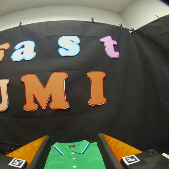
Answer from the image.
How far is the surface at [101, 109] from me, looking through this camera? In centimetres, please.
approx. 86.4 cm
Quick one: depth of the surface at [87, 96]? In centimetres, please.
approx. 84.6 cm
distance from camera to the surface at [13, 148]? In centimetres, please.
approx. 36.1 cm
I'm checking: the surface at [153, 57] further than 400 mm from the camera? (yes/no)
yes
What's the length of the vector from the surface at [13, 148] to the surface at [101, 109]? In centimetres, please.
approx. 78.1 cm
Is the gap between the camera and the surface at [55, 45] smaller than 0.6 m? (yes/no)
no
